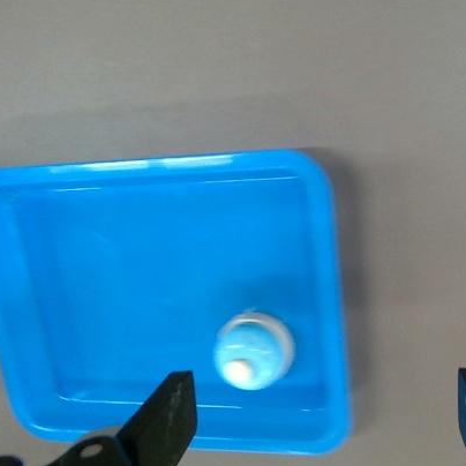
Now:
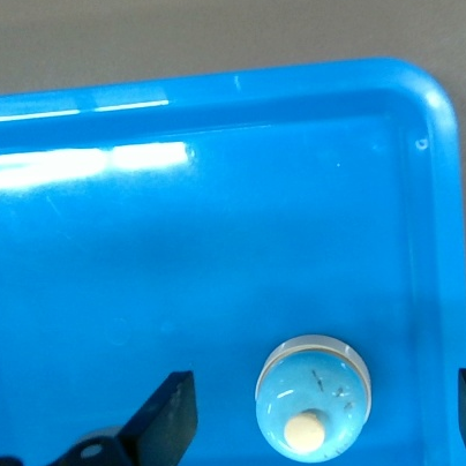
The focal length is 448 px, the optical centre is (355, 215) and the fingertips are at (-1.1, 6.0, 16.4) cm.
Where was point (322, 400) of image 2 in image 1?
[249, 354]
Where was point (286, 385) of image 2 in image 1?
[231, 342]
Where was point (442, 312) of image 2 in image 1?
[324, 296]
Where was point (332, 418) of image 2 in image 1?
[256, 364]
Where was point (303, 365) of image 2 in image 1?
[242, 332]
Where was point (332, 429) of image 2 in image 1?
[256, 372]
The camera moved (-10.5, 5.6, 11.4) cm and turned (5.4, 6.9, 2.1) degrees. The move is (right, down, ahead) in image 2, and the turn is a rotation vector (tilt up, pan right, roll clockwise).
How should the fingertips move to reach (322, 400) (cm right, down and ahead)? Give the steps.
In image 1: (249, 354)
Lens distortion: small
Corrected for the turn = (249, 354) rotated by (-5.4, -6.9, -2.1) degrees = (191, 413)
Parallax in x = 191 - 322 = -131 px
Pixels from centre = 191 - 355 = -164 px
Depth = (focal length · move right - pixels from centre · move ahead) / parallax = (448 · (-10.5) - (-164) · 11.4) / (-131) = (-4704 - (-1869.6)) / (-131) = -2834.4 / (-131) = 21.6 cm
Right of the camera = (x - centre x) · depth / focal length = (322 - 355) · 21.6 / 448 = -1.6 cm
Down from the camera = (y - centre y) · depth / focal length = (400 - 215) · 21.6 / 448 = 8.9 cm
From the fingertips = (right, down, depth) - fingertips = (-1.6, 8.9, 21.6) - (-1.1, 6.0, 16.4) = (-0.5, 2.9, 5.2) cm
Between the fingers? no
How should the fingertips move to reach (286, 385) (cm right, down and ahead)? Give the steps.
In image 1: (231, 342)
Lens distortion: small
Corrected for the turn = (231, 342) rotated by (-5.4, -6.9, -2.1) degrees = (171, 402)
Parallax in x = 171 - 286 = -115 px
Pixels from centre = 171 - 355 = -184 px
Depth = (focal length · move right - pixels from centre · move ahead) / parallax = (448 · (-10.5) - (-184) · 11.4) / (-115) = (-4704 - (-2097.6)) / (-115) = -2606.4 / (-115) = 22.7 cm
Right of the camera = (x - centre x) · depth / focal length = (286 - 355) · 22.7 / 448 = -3.5 cm
Down from the camera = (y - centre y) · depth / focal length = (385 - 215) · 22.7 / 448 = 8.6 cm
From the fingertips = (right, down, depth) - fingertips = (-3.5, 8.6, 22.7) - (-1.1, 6.0, 16.4) = (-2.4, 2.6, 6.3) cm
Between the fingers? no
